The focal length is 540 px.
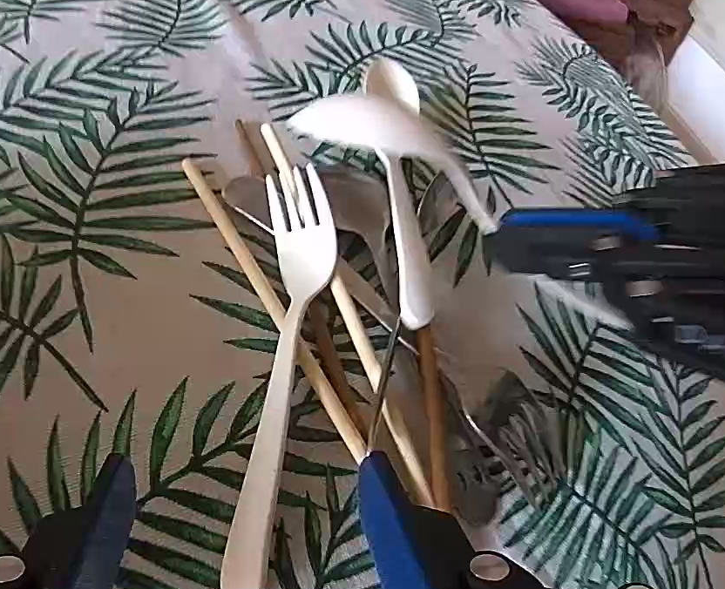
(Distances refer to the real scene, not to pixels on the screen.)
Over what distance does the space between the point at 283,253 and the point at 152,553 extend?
0.367ft

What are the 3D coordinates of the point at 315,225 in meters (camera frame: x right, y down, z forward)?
(-0.017, -0.025, 0.194)

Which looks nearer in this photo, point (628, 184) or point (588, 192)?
point (588, 192)

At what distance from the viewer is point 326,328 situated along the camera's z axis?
19.2 centimetres

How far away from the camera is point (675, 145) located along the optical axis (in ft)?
1.306

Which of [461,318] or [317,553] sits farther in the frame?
[461,318]

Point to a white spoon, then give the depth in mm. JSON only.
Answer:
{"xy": [403, 226], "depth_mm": 198}

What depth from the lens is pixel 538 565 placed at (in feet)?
0.551

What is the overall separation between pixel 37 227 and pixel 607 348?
25.4cm

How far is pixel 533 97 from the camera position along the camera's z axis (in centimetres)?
34.4

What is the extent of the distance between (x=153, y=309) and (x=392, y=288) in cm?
9.0

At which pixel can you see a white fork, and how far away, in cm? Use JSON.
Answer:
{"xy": [287, 348], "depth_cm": 17.3}

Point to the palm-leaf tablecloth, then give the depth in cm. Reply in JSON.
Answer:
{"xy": [76, 104], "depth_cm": 22.2}

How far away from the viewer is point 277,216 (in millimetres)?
198

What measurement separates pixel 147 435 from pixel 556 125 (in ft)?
1.018

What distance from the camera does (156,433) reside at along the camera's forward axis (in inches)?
6.08

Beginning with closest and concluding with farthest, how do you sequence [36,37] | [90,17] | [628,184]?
1. [36,37]
2. [90,17]
3. [628,184]

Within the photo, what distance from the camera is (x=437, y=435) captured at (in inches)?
6.88

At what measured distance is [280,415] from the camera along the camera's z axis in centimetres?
16.0

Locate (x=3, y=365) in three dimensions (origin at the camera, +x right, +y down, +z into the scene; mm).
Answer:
(-118, 23, 148)
